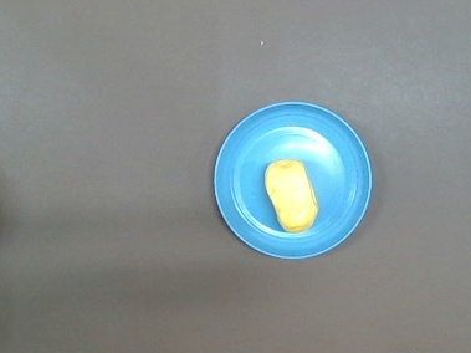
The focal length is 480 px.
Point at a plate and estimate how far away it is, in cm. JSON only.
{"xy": [306, 132], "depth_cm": 61.4}
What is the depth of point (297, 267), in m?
0.636
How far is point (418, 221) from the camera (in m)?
0.626
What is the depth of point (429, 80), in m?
0.609
